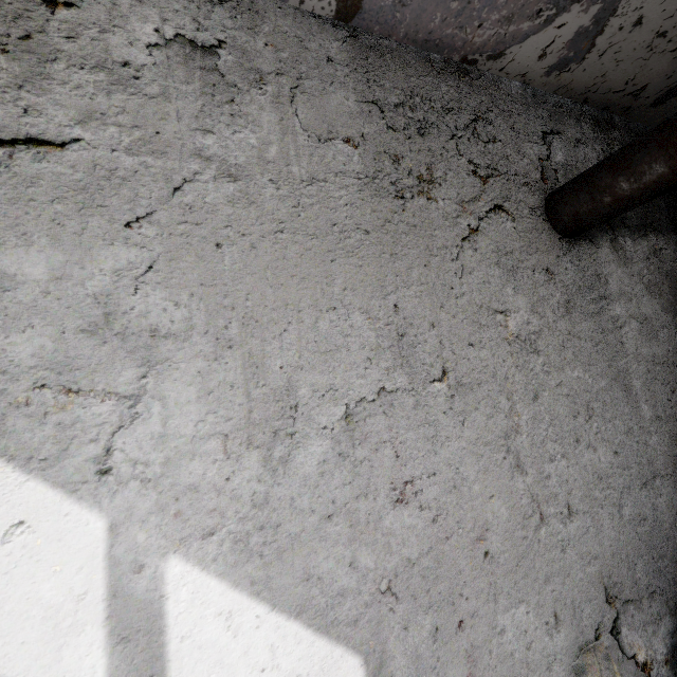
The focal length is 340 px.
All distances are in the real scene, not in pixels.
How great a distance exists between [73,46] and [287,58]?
154cm

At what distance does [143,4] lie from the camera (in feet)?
8.23

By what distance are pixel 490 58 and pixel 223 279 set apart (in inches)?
156

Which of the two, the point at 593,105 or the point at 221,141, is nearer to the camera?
the point at 221,141

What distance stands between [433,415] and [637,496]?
254 cm

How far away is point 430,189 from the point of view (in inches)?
126

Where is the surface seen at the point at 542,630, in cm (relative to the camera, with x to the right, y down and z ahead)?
(161, 232, 268)

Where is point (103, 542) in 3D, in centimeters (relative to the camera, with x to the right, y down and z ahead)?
(-125, 108, 180)

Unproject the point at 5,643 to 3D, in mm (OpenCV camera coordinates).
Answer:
(-1566, 1437, 1594)

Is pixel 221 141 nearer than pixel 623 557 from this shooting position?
Yes

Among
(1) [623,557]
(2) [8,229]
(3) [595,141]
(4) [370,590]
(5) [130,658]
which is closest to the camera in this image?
(5) [130,658]

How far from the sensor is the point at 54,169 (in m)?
2.07

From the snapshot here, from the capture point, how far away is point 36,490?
5.72 feet

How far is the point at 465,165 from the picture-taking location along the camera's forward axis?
346 cm

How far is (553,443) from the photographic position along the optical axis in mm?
3131

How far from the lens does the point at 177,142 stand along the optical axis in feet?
7.84

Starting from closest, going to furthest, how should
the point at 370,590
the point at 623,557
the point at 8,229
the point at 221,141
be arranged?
the point at 8,229
the point at 370,590
the point at 221,141
the point at 623,557

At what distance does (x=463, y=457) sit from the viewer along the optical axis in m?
2.74

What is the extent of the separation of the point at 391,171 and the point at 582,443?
315 centimetres

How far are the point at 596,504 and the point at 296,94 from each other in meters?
4.56

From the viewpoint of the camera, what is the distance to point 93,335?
197cm

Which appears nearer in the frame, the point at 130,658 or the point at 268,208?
the point at 130,658

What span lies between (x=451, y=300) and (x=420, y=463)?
1.42 meters
